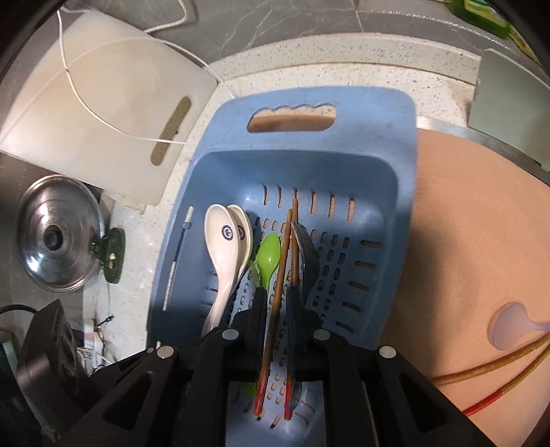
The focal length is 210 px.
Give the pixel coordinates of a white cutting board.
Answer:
(103, 131)

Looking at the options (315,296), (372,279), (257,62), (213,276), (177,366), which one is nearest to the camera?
(177,366)

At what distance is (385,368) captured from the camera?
5.7 centimetres

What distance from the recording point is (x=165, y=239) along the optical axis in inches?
6.83

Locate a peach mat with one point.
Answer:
[474, 248]

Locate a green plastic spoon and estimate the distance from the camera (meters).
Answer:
(269, 256), 0.200 meters

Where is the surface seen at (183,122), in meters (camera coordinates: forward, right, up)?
(0.314, -0.168, 0.209)

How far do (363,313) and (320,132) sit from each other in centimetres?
13.6

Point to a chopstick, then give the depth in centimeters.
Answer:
[275,303], 18.3 centimeters

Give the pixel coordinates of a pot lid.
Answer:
[55, 237]

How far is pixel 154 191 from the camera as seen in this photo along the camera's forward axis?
0.315 meters

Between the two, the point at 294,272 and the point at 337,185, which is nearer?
the point at 337,185

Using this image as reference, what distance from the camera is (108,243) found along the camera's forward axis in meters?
0.400

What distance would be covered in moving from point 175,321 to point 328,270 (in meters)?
0.160

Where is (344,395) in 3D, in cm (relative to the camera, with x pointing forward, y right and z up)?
(4.8, 2.0, -4.7)

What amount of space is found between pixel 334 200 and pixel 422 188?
0.257ft

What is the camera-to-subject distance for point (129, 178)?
273 millimetres

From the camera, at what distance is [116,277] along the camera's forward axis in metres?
0.366

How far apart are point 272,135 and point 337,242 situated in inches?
4.02

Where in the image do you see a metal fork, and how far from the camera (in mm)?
(306,248), 175 mm

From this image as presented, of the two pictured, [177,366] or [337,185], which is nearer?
[177,366]

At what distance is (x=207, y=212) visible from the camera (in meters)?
0.190

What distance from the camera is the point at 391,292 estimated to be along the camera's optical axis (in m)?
0.087
